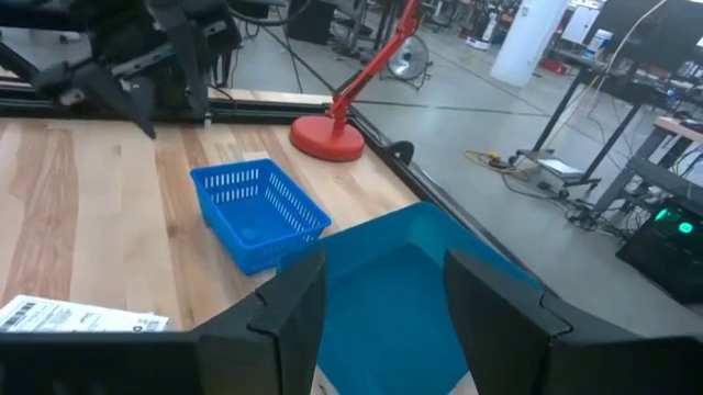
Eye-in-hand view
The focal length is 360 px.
Can you see whether point (549,93) or point (556,188) is farther from the camera?
(A) point (549,93)
(B) point (556,188)
A

Can you see whether point (402,119) or point (1,236) is farther from the camera?
(A) point (1,236)
(B) point (402,119)
B

Can you see whether point (246,190) or point (557,126) is farther from the camera?
(A) point (246,190)
(B) point (557,126)
B

Can you tell how far point (372,229) is from the camera?
(A) 0.4 m
(B) 0.7 m
(C) 1.8 m
(D) 1.1 m
A

